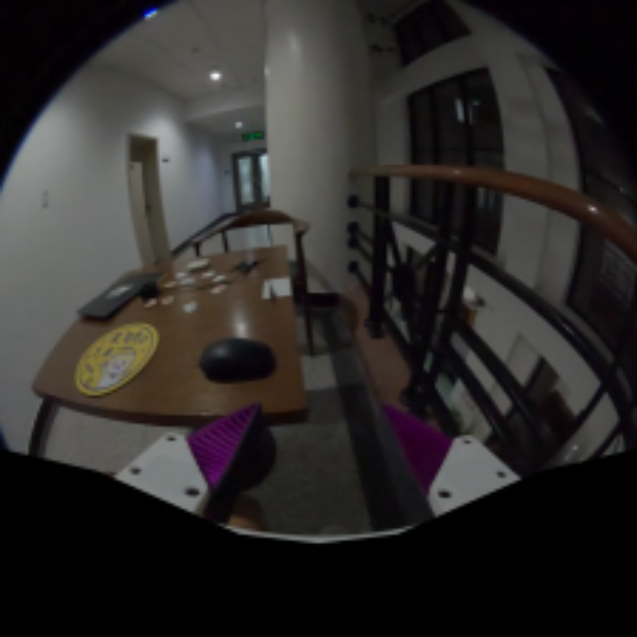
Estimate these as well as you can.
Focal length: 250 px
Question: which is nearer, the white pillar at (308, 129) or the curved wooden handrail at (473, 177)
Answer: The curved wooden handrail, it seems.

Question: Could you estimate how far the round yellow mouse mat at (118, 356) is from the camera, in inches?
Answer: About 13.9 in from the camera.

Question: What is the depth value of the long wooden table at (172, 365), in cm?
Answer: 34.6 cm, roughly.

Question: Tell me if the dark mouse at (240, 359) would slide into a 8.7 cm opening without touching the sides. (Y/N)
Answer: Y

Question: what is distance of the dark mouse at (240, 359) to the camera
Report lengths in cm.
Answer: About 32.4 cm from the camera.

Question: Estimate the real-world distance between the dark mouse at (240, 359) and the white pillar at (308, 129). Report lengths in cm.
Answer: Looks like 160.9 cm.

